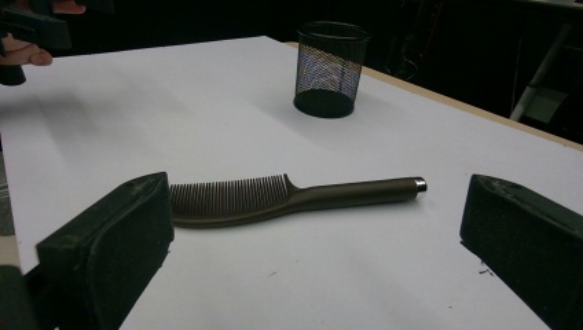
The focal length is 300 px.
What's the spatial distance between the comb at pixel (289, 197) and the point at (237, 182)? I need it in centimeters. The distance is about 5 centimeters.
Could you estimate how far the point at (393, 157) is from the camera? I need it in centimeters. Maybe 31 centimeters.
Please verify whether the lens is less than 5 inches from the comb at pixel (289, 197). no
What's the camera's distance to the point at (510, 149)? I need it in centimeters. Depth: 34 centimeters.
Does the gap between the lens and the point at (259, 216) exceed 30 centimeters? no
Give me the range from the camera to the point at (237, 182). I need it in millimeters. Somewhere near 252 millimeters.
